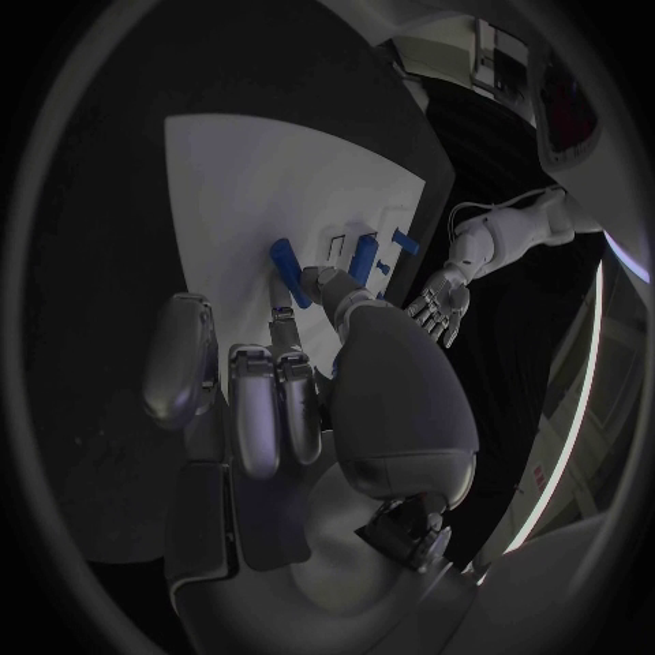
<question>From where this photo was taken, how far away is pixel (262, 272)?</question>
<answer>13.5 cm, roughly.</answer>
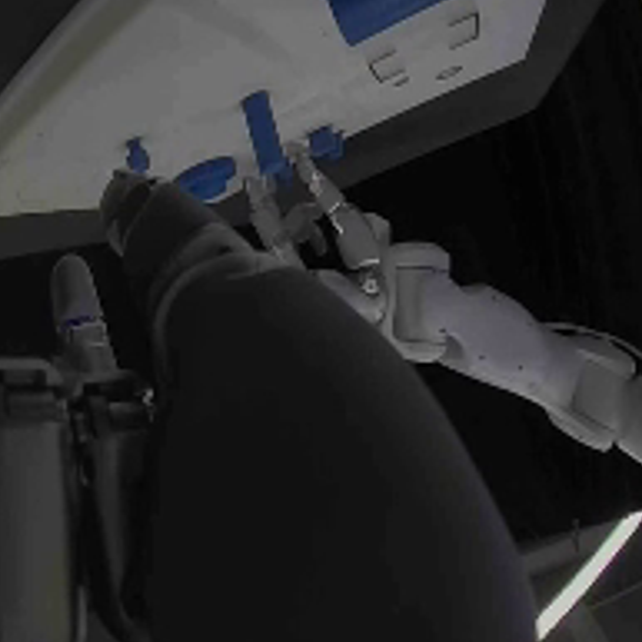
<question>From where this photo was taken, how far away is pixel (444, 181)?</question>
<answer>134.9 cm, roughly.</answer>
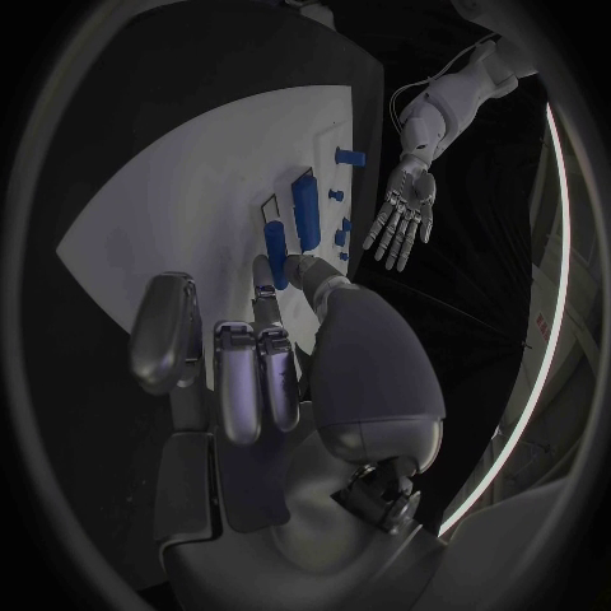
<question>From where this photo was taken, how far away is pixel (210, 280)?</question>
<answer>12.0 cm, roughly.</answer>
